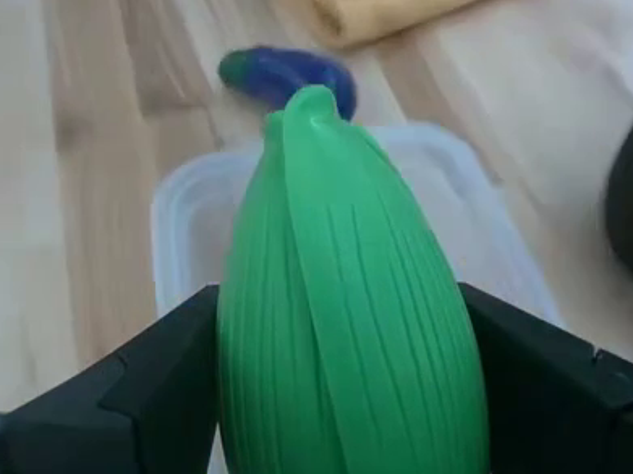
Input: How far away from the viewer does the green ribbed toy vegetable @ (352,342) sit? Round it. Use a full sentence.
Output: The green ribbed toy vegetable @ (352,342) sits 3 inches from the camera.
